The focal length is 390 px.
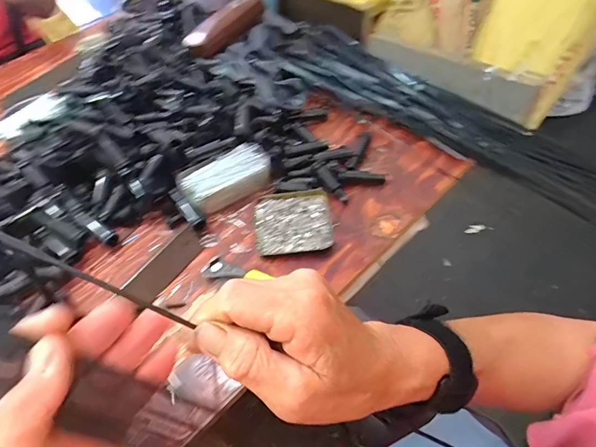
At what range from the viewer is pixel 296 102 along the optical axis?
603 mm

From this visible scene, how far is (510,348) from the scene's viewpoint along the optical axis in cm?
27.8

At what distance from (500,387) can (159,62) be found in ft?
2.224

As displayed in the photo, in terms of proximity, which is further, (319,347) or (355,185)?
(355,185)

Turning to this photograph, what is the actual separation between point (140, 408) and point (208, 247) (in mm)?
311

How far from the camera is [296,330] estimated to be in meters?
0.192

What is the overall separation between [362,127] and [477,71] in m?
0.170

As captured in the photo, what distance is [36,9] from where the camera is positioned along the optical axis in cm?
97.5

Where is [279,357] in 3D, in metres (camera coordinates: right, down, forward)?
(-0.010, 0.067, 0.198)

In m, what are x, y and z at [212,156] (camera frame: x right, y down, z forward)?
(-0.117, -0.091, 0.541)

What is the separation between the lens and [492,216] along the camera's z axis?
4.219 ft

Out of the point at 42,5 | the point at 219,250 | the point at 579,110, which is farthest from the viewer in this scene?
the point at 579,110

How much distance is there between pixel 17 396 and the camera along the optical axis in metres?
0.163

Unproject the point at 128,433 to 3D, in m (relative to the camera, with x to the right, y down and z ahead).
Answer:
(-0.085, 0.105, 0.198)

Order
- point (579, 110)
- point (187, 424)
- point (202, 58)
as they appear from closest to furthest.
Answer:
1. point (187, 424)
2. point (202, 58)
3. point (579, 110)

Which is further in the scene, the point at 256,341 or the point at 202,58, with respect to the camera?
the point at 202,58

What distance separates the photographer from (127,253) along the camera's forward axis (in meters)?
0.511

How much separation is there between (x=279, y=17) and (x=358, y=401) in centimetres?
67.6

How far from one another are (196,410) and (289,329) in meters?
0.077

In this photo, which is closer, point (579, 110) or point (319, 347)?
point (319, 347)

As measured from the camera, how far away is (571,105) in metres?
1.578

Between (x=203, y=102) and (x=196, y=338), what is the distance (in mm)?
508

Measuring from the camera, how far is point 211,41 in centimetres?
64.6
